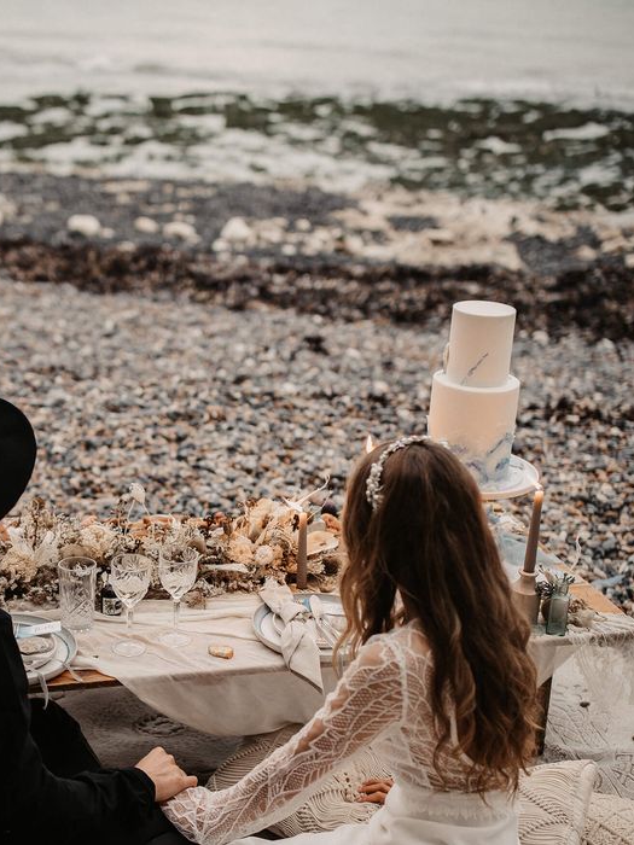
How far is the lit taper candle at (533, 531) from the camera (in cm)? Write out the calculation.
Edge pixels: (540, 487), (528, 574)
Actual span ≈ 27.0 cm
Apparent span = √((540 - 528)² + (574 - 487)²) = 88 px
Focal length ≈ 1000 px
Distance = focal length · actual span / apparent span = 1000 · 27.0 / 88 = 306.8 cm
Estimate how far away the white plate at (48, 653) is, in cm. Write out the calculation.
Edge pixels: (33, 615), (33, 685)
Actual span ≈ 20.0 cm
Apparent span = 685 - 615 = 70 px
Distance = focal length · actual span / apparent span = 1000 · 20.0 / 70 = 285.7 cm
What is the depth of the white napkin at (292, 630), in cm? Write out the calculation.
Edge pixels: (276, 580), (317, 687)
Actual span ≈ 34.0 cm
Apparent span = √((317 - 276)² + (687 - 580)²) = 115 px
Distance = focal length · actual span / apparent span = 1000 · 34.0 / 115 = 295.7 cm
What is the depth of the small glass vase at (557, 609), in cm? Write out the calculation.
Edge pixels: (560, 584), (555, 635)
Actual span ≈ 16.1 cm
Apparent span = √((560 - 555)² + (635 - 584)²) = 51 px
Distance = focal length · actual span / apparent span = 1000 · 16.1 / 51 = 315.7 cm
